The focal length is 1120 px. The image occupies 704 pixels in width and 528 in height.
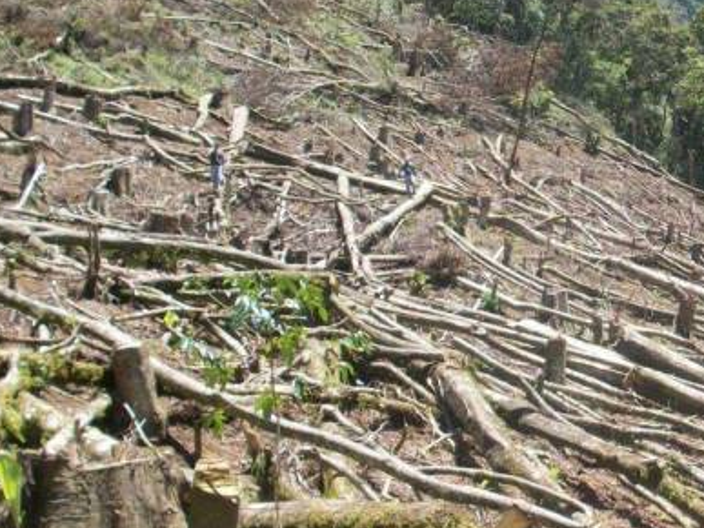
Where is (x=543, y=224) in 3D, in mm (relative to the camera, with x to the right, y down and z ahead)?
(3044, -625, 17753)

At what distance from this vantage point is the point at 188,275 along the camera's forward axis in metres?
8.36

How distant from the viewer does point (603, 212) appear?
20440mm

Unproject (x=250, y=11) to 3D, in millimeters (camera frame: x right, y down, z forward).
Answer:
(-2256, -5604, 25237)

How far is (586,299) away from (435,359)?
5948 mm

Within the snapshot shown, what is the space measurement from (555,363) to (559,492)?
112 inches

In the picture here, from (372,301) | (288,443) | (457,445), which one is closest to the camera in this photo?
(288,443)

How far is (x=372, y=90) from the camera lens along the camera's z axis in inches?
900

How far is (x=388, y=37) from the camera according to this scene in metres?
28.3

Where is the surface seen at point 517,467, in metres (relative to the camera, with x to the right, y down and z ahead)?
(1.09, 1.33, 7.30)

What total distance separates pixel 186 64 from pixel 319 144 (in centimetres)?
372

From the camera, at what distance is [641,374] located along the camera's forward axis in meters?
10.5

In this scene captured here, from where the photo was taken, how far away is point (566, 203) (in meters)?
20.4

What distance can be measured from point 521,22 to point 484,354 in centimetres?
2904

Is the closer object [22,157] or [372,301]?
[372,301]

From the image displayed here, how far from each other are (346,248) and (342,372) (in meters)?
4.24

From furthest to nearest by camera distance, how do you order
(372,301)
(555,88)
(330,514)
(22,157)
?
(555,88) > (22,157) > (372,301) > (330,514)

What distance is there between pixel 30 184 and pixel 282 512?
620 cm

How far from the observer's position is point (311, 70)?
22.5 meters

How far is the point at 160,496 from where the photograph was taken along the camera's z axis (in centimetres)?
444

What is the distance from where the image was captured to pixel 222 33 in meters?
23.4

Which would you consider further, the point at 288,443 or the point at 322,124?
the point at 322,124
